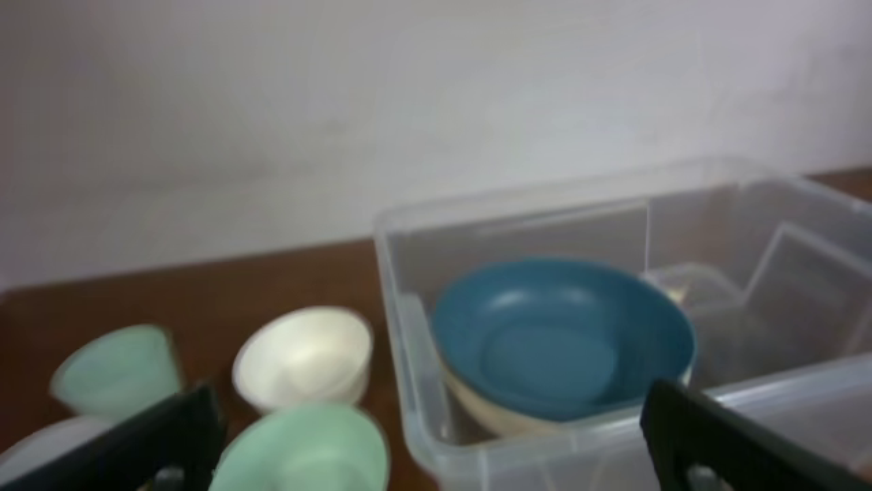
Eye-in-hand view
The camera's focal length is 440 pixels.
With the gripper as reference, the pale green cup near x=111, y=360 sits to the left.
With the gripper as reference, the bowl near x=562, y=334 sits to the right.
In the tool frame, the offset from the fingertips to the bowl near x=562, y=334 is 11.6 centimetres right, 18.4 centimetres down and 26.4 centimetres forward.
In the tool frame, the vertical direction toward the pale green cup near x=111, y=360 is down.
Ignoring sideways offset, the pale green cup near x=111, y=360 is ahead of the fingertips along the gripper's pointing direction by 21.9 centimetres.
